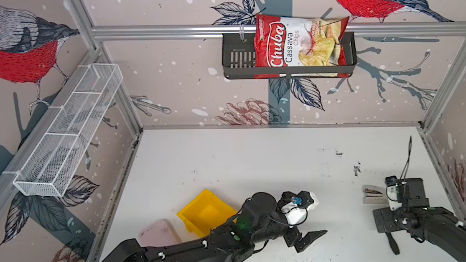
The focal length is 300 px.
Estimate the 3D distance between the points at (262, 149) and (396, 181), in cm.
52.7
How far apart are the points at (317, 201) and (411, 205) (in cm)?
22.5
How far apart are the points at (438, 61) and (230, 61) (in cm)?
71.7
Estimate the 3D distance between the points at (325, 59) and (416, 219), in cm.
50.4
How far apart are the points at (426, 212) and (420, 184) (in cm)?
9.8
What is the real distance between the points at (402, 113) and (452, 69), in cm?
23.3
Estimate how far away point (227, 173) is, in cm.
108.8
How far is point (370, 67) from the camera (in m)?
1.081
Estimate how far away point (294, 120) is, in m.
1.257
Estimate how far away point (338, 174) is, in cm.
109.1
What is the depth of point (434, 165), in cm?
112.6
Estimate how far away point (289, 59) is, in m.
0.894
